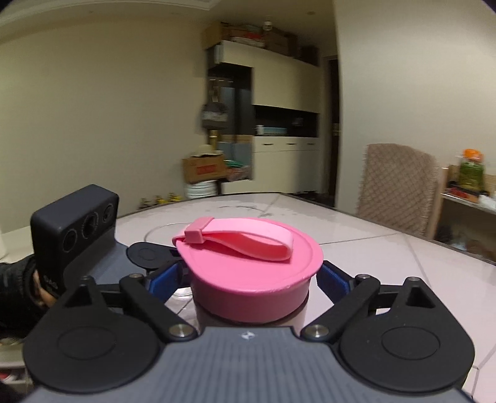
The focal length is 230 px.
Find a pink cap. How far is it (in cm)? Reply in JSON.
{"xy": [251, 279], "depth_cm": 11.4}
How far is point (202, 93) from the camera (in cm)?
221.0
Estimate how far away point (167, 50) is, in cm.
183.4
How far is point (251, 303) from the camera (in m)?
0.110
